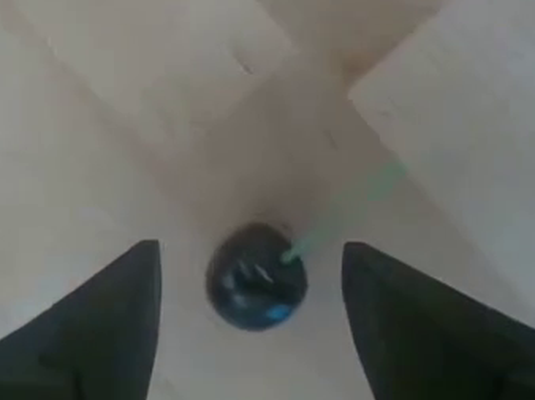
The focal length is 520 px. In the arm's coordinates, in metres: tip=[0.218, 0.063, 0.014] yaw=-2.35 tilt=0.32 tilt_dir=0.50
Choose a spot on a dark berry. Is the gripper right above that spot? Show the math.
Dark berry: at (254, 277)
Where the gripper would land: (276, 240)
Error right in the image ≈ -0.004 m
Error up in the image ≈ -0.008 m
Image right, in the arm's axes = (cos(yaw), sin(yaw)) = (cos(-2.35), sin(-2.35)) = (-0.703, -0.711)
Image up, in the arm's axes = (-sin(yaw), cos(yaw)) = (0.711, -0.703)
Move = error right × image right + error up × image up = -0.004 × (-0.703, -0.711) + (-0.008) × (0.711, -0.703) = (-0.003, 0.008) m
Goal = tip + move = (0.218, 0.063) + (-0.003, 0.008) = (0.215, 0.071) m
Length of the move = √((-0.003)² + 0.008²) = 0.009 m
Lined up (within 0.02 m)? 0.009 < 0.02, so yes
